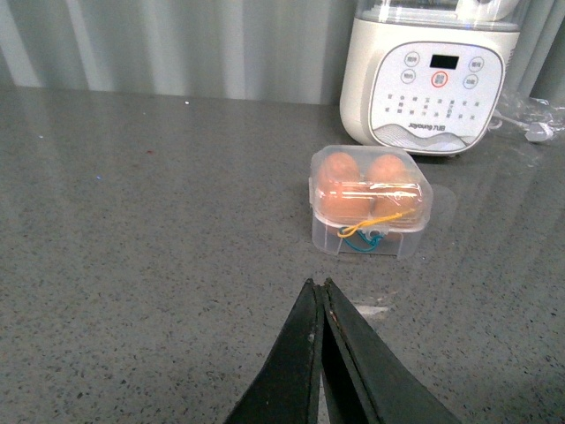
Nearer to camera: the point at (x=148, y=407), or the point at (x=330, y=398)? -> The point at (x=330, y=398).
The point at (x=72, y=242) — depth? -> 30.4 cm.
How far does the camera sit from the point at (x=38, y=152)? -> 45.8 cm.
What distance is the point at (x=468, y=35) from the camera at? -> 39.8 cm.
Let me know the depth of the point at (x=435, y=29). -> 39.9 cm.
